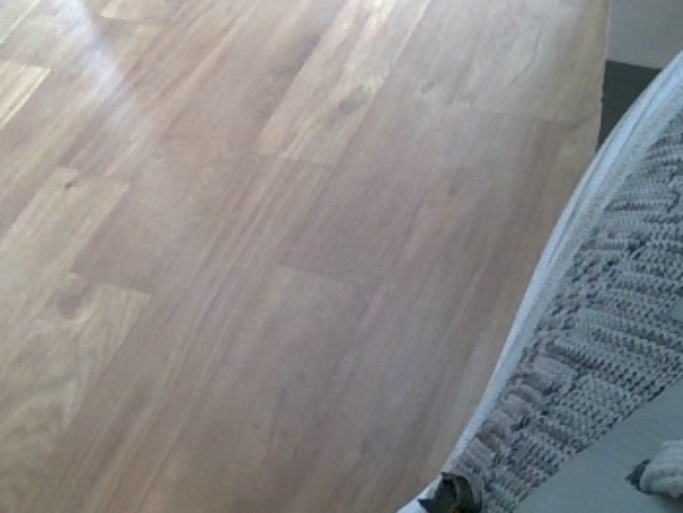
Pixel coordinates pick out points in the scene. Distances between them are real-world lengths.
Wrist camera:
The distance of point (151, 90) from point (319, 184) is about 0.293 metres.
Depth-wise, point (319, 184) exceeds point (303, 340) by 0.117 metres.
The distance separating point (543, 348) and point (260, 2) is roughly 1.027 metres.
Point (260, 2) appears at a camera distance of 1.056 metres.
By my estimate, point (543, 348) is 0.095 metres from the camera.
From where the picture was taken, point (164, 355) is about 0.734 metres away.
